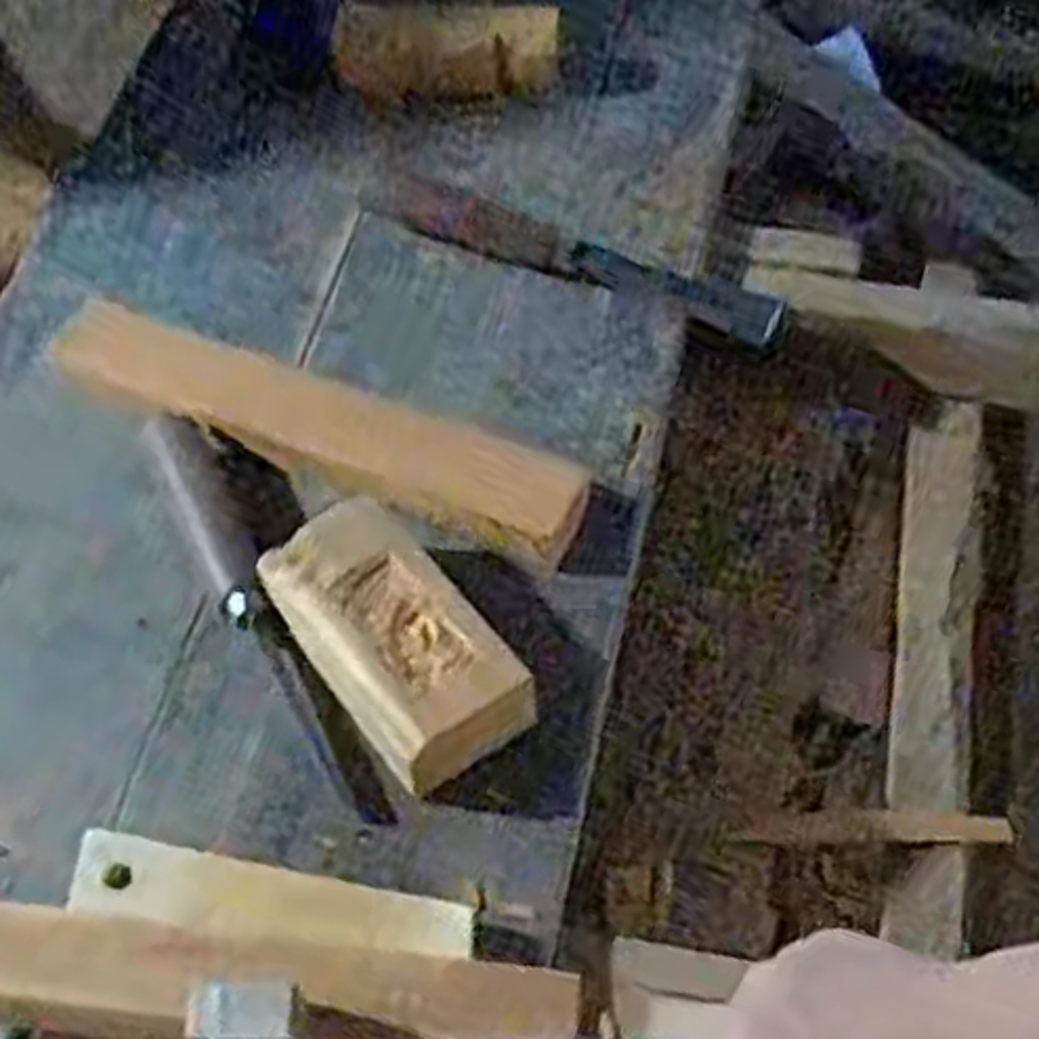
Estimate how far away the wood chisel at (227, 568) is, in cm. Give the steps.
Opposite edges: (194, 425), (375, 825)
True size ≈ 22.1 cm
Size in pixels = √((375 − 194)² + (825 − 425)²) = 439 px
Focal length ≈ 1330 px
Distance from the camera = focal length × true size ÷ size in pixels = 1330 × 22.1 ÷ 439 = 67.0 cm
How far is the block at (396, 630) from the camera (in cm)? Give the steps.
Opposite edges: (305, 522), (484, 760)
True size ≈ 14.5 cm
Size in pixels = √((484 − 305)² + (760 − 522)²) = 298 px
Distance from the camera = focal length × true size ÷ size in pixels = 1330 × 14.5 ÷ 298 = 64.7 cm
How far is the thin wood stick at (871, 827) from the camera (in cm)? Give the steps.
Opposite edges: (729, 830), (1014, 830)
True size ≈ 15.4 cm
Size in pixels = 1014 − 729 = 285 px
Distance from the camera = focal length × true size ÷ size in pixels = 1330 × 15.4 ÷ 285 = 71.9 cm
